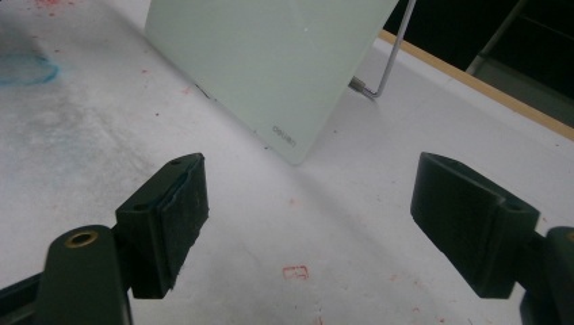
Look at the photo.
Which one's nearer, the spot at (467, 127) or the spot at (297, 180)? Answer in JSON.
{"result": "spot at (297, 180)"}
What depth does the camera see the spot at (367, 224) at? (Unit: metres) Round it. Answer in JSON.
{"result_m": 0.19}
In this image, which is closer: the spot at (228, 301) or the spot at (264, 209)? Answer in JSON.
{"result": "spot at (228, 301)"}
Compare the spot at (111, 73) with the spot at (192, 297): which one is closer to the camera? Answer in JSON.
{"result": "spot at (192, 297)"}
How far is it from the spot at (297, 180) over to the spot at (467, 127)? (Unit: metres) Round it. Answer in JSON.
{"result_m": 0.22}
